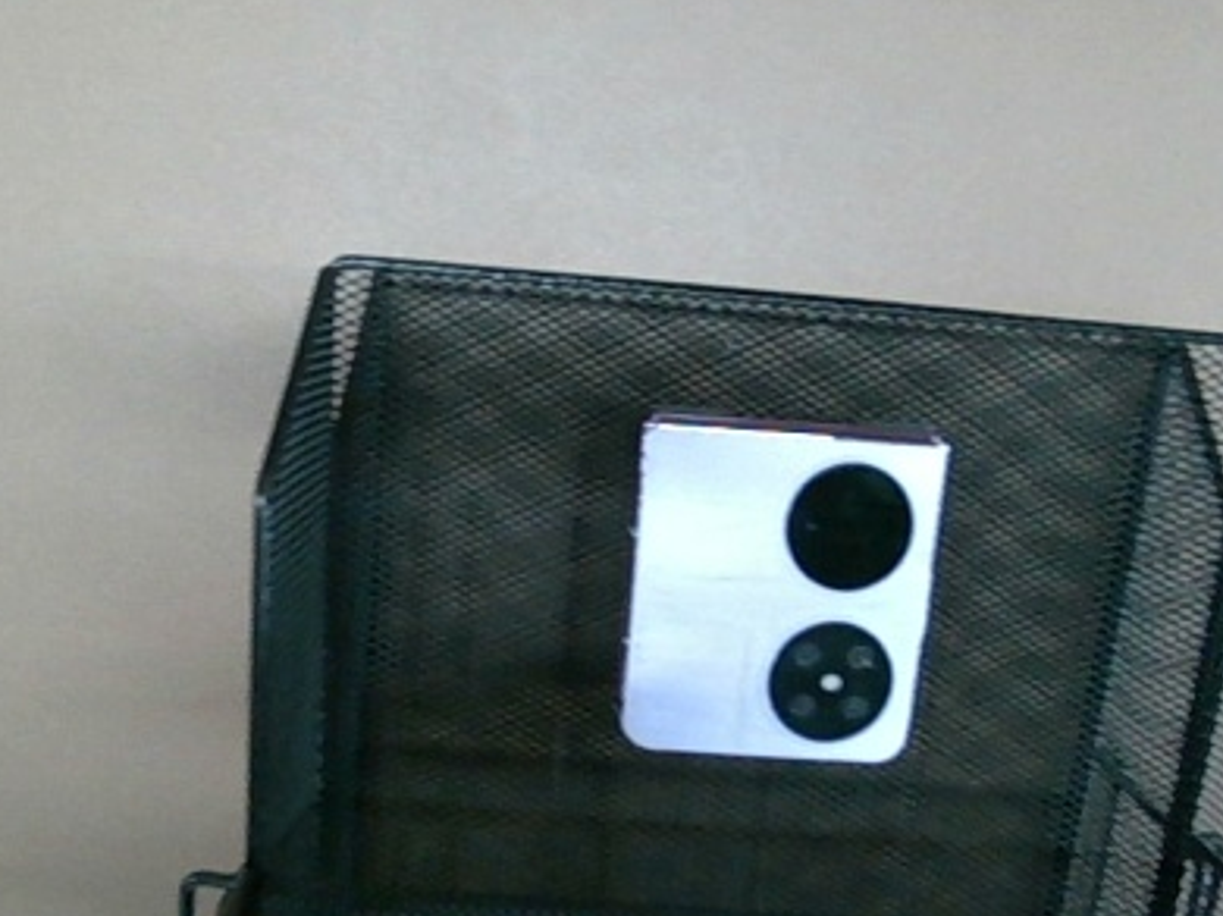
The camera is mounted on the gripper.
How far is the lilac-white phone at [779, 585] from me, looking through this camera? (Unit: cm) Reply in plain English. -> Measured from the camera, the lilac-white phone at [779, 585] is 30 cm away.
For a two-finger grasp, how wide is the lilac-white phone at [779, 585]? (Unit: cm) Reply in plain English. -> The span of the lilac-white phone at [779, 585] from edge to edge is 8 cm.
